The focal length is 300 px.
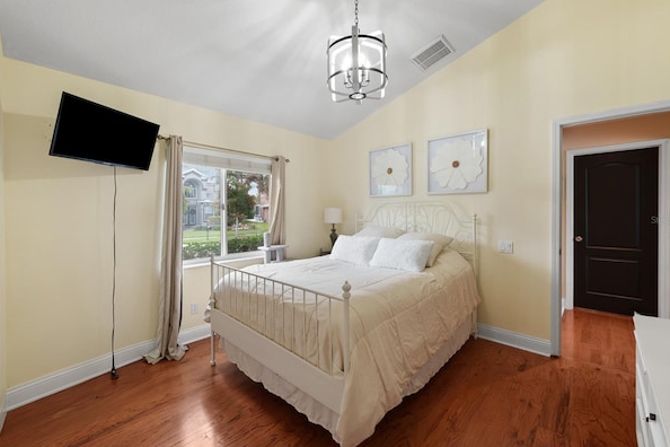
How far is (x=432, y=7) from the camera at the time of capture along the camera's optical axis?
2.52 metres

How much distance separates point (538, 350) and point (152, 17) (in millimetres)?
4249

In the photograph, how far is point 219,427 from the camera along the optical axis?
1920 mm

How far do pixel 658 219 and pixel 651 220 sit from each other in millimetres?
54

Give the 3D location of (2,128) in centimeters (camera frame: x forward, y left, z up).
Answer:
(202, 230, 66)

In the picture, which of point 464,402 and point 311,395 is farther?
point 464,402

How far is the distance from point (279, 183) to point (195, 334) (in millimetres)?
1964

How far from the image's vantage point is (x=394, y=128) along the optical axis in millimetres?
3834

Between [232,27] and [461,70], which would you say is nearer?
[232,27]

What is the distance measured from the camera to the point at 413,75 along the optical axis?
11.1 feet

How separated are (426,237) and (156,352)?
9.32 ft

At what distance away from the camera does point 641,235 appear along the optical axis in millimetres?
3493

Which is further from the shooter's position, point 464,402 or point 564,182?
point 564,182

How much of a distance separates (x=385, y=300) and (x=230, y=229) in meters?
2.36

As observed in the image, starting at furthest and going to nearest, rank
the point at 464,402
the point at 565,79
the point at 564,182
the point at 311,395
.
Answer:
the point at 564,182 > the point at 565,79 > the point at 464,402 > the point at 311,395

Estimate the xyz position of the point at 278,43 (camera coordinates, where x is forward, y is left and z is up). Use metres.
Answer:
(2.61, 0.51, 1.59)

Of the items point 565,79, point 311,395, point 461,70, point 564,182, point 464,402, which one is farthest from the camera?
point 564,182

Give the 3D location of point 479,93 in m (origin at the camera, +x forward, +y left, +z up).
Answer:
(3.13, -1.51, 1.36)

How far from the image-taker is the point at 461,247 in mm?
3300

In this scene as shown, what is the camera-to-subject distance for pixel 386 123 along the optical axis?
3.91 metres

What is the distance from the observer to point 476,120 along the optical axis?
3168 mm

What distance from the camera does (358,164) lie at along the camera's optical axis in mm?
4264

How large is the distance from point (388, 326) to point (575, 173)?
3692 millimetres
